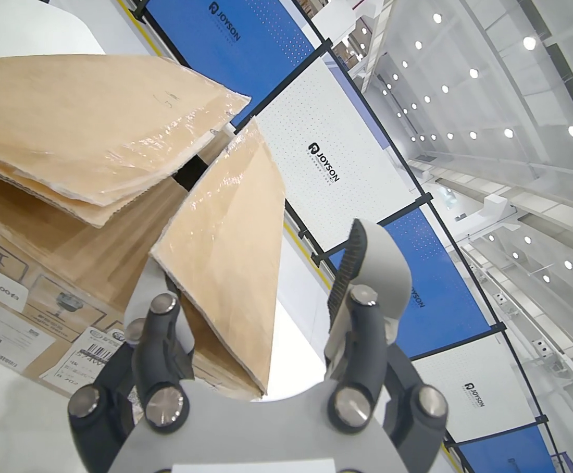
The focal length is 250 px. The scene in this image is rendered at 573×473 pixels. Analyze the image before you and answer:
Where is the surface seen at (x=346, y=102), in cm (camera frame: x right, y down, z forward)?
(49.9, -109.7, 206.3)

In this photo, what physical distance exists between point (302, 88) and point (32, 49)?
2.086 meters

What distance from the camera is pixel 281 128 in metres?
2.266

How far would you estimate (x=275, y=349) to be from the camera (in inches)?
17.53

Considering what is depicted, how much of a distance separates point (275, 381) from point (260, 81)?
2310 millimetres

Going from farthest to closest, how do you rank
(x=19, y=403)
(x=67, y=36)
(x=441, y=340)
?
(x=441, y=340)
(x=67, y=36)
(x=19, y=403)

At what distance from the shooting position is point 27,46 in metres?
0.321

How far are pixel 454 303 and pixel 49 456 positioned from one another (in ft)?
9.364

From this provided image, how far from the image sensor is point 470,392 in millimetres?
2663

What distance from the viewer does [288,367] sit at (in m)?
0.452

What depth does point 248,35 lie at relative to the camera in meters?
1.964

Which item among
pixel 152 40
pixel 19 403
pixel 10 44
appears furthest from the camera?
pixel 152 40

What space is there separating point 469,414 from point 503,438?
1.627 feet

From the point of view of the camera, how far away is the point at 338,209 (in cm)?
240.1

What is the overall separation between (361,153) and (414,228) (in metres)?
0.809

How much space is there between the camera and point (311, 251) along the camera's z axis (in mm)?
2360

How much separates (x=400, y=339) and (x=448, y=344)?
1.469 ft

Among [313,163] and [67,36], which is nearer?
[67,36]

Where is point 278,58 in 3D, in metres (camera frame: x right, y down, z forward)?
(-0.067, -1.465, 1.992)

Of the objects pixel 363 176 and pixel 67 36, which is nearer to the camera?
pixel 67 36

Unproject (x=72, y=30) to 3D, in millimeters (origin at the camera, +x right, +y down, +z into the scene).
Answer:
(-418, -400, 415)

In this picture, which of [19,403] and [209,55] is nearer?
[19,403]

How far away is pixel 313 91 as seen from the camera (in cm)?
208.9
